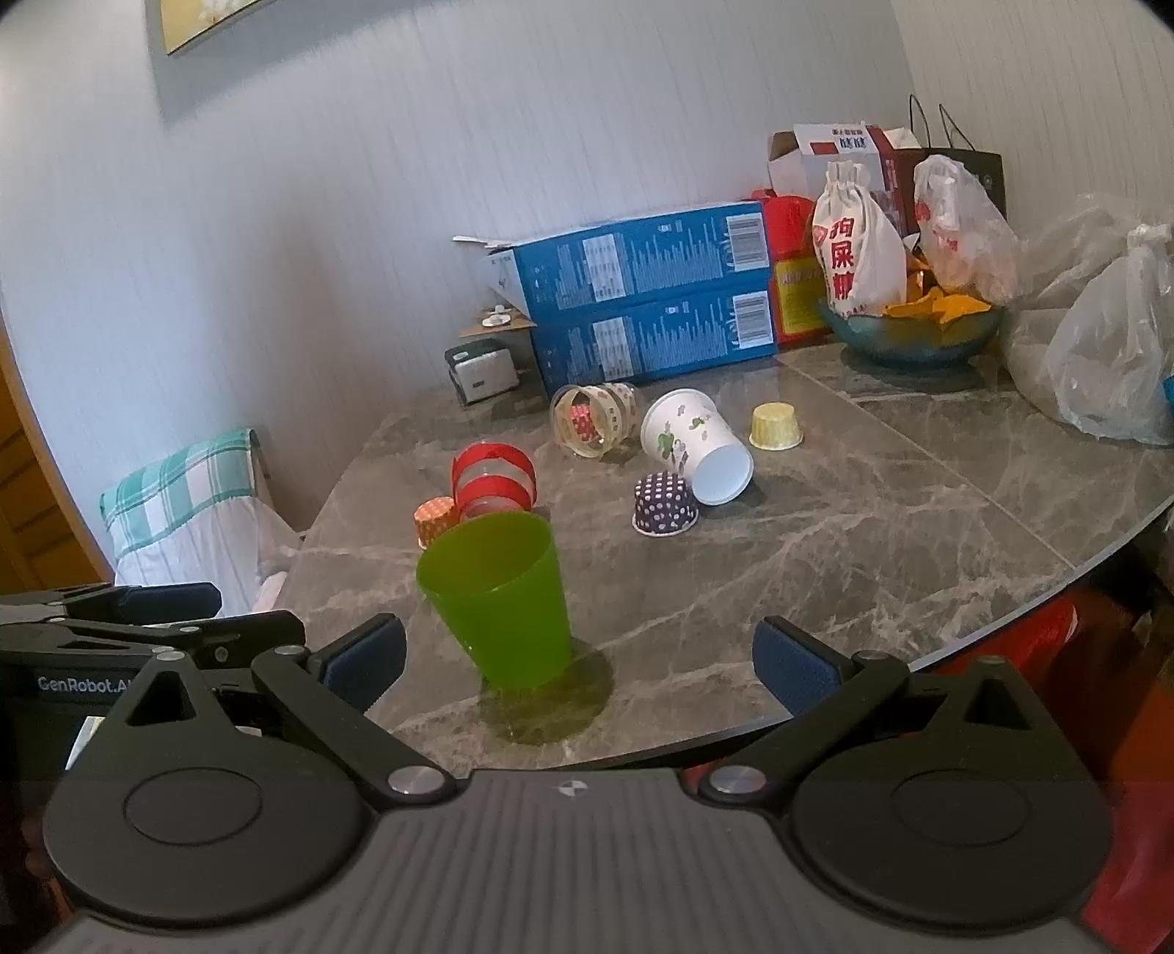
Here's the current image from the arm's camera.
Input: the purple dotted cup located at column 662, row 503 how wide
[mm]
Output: 48 millimeters.
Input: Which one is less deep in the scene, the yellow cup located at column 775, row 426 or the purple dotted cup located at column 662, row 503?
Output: The purple dotted cup.
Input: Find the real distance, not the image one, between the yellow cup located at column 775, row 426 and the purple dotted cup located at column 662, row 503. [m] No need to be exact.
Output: 0.15 meters.
